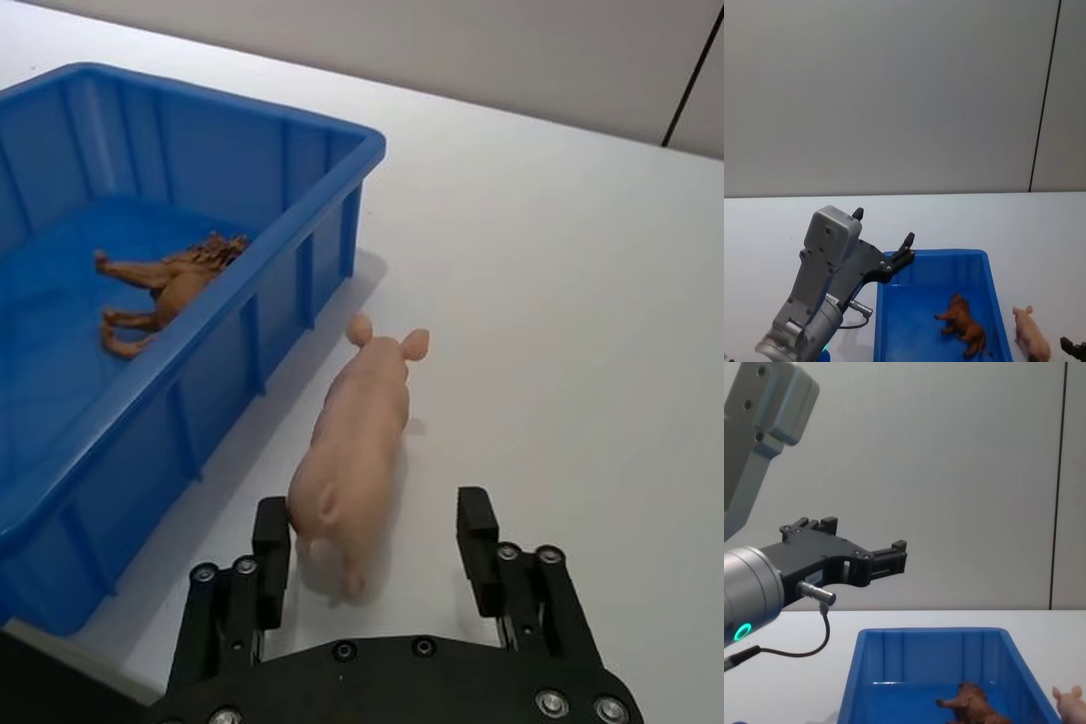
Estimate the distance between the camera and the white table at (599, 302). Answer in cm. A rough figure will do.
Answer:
31
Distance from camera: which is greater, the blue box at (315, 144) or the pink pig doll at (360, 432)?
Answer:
blue box
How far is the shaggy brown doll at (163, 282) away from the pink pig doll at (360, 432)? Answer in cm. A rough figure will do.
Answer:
13
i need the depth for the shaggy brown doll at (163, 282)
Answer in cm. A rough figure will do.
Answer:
25
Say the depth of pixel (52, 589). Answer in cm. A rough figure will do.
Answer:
15
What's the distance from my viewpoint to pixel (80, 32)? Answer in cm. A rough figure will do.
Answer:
56
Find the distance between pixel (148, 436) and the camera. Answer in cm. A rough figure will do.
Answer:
17
